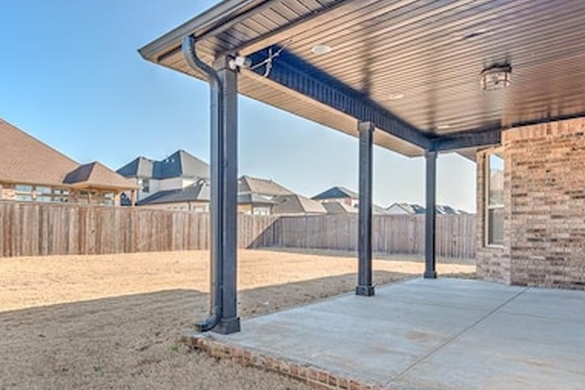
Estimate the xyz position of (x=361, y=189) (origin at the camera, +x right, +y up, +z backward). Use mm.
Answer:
(1029, 59, -6241)

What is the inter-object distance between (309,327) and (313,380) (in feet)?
4.06

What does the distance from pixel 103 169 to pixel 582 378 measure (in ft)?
57.1

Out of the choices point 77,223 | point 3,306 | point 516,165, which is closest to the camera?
point 3,306

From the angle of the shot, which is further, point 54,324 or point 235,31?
point 54,324

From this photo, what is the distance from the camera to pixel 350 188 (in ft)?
148

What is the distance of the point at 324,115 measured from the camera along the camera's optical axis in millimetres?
5825

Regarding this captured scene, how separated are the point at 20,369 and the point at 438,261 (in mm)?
11724

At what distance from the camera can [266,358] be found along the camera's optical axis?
309 centimetres

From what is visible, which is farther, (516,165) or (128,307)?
(516,165)

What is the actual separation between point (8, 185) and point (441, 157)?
15.2m

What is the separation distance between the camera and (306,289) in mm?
6992

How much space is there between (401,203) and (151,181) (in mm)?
26092

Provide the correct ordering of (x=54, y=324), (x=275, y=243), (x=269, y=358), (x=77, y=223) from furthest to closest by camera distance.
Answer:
(x=275, y=243), (x=77, y=223), (x=54, y=324), (x=269, y=358)

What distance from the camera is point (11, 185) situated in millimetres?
14786

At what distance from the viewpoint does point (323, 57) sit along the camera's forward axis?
4.28m

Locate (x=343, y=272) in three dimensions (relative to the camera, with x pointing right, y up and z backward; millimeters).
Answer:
(1195, -1928, -9804)

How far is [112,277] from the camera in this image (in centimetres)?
829

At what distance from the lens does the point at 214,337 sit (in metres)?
3.59

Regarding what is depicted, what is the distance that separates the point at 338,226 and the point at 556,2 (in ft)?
47.9

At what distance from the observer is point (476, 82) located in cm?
493

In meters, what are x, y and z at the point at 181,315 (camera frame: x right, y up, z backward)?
(-1.40, -1.52, -4.86)

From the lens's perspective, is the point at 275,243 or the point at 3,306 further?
the point at 275,243
